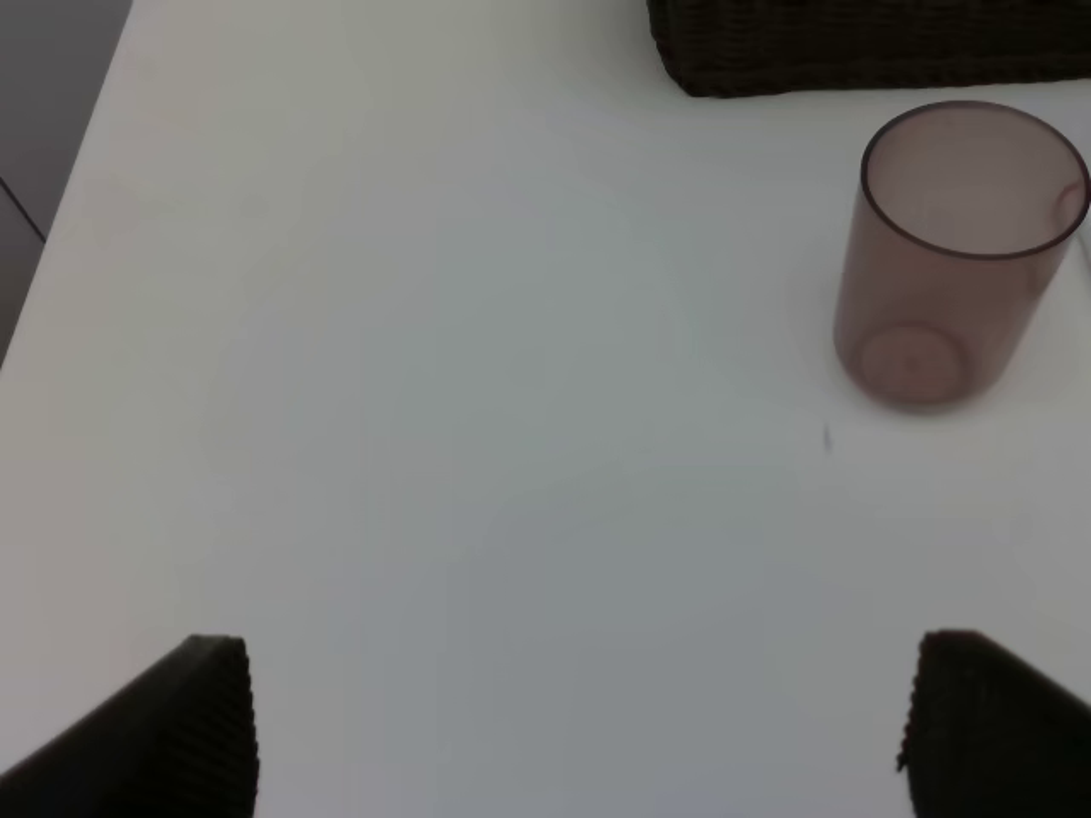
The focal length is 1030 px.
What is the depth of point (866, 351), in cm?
37.9
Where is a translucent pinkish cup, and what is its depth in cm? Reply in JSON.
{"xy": [955, 256], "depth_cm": 31.6}
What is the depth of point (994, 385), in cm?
39.6
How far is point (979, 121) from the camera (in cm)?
35.0
